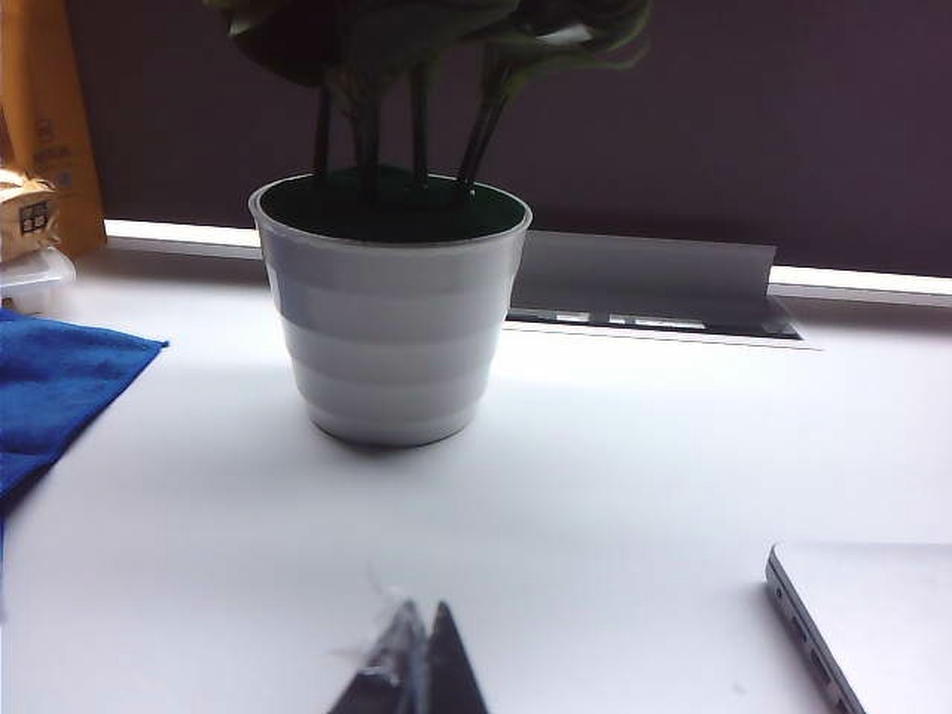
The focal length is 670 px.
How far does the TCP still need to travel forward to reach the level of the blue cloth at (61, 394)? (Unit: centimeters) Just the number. 28.7
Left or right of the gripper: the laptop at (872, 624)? right
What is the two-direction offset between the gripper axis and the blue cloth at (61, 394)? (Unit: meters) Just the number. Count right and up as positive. (-0.256, -0.142)
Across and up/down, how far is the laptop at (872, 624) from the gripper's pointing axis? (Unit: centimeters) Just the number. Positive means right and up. (16.5, -15.0)
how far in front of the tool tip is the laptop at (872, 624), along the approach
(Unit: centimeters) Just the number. 12.7
